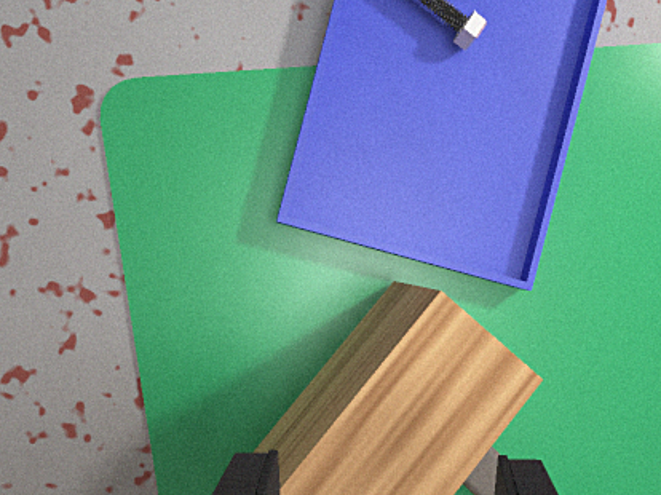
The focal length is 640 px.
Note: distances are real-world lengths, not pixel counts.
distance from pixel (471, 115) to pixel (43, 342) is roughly 0.176 metres
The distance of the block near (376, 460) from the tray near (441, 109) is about 0.134 metres.
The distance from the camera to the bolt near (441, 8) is 0.235 metres.
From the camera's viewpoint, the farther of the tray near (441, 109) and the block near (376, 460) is the tray.
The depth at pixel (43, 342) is 0.230 metres.
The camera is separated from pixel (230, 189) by 0.237 metres.
